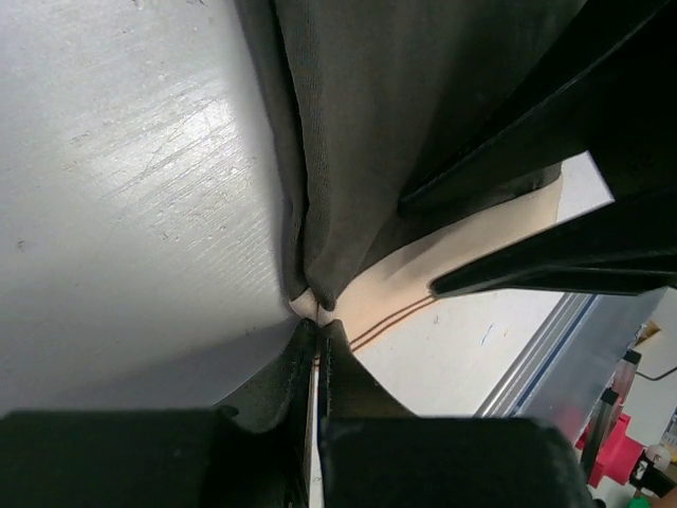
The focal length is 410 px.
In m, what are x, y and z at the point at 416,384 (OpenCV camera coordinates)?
(0.040, 0.072, 0.233)

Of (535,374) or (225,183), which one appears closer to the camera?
(225,183)

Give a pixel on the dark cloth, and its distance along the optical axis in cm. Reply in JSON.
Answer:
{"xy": [381, 127], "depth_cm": 13.7}

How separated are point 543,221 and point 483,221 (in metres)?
0.055

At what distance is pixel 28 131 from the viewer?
3.06 inches

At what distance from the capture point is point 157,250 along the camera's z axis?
0.103 metres

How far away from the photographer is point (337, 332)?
0.126m

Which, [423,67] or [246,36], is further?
[423,67]

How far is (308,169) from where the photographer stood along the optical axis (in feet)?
0.404

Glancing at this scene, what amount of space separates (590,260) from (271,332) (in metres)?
0.100

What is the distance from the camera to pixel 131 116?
8.9cm

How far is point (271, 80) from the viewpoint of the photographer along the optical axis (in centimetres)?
10.8

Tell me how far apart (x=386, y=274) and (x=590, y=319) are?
16.97 inches

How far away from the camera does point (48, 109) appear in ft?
0.258

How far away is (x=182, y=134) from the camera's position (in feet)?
0.320

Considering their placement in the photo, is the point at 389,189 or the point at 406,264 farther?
the point at 406,264

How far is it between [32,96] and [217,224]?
0.158ft

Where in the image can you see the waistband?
(423,277)

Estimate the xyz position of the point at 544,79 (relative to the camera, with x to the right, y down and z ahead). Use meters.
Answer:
(0.060, -0.054, 0.124)
